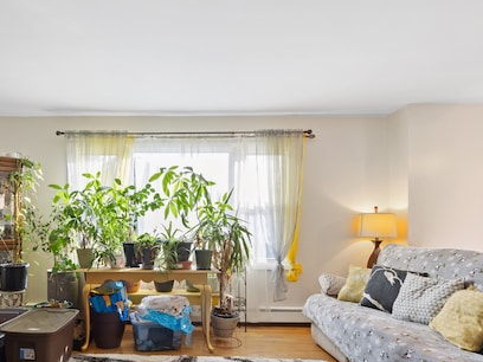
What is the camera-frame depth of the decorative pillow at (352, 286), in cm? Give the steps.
Edges: (360, 266), (348, 301)
True span across the line of sight ≈ 32.2 cm
Apparent span = sqrt((360 - 348)^2 + (301 - 266)^2) = 37 px
Focal length ≈ 340 px
Distance = focal length * true span / apparent span = 340 * 32.2 / 37 = 295.9 cm
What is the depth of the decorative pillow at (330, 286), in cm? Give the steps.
Edges: (318, 277), (344, 283)
True span across the line of sight ≈ 25.2 cm
Apparent span = sqrt((344 - 318)^2 + (283 - 277)^2) = 27 px
Distance = focal length * true span / apparent span = 340 * 25.2 / 27 = 317.3 cm
